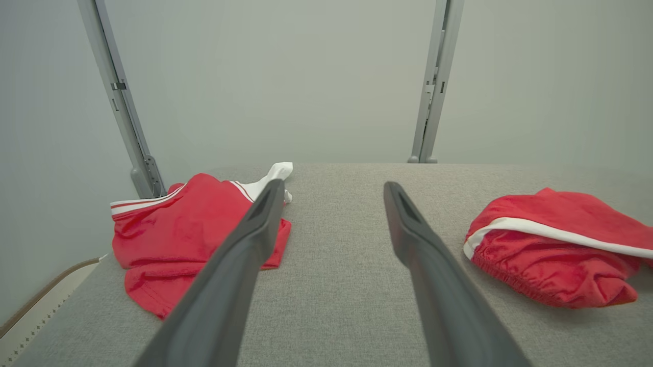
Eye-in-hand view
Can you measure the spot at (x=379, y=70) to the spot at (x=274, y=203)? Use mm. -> approx. 790 mm
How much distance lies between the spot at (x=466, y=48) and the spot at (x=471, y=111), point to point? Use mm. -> approx. 203 mm
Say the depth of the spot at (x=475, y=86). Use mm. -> approx. 788 mm
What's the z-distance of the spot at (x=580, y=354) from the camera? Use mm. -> approx. 209 mm
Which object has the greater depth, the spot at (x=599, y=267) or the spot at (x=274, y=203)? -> the spot at (x=599, y=267)
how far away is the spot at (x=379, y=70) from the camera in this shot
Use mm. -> approx. 778 mm
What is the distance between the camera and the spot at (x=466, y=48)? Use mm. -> approx. 739 mm
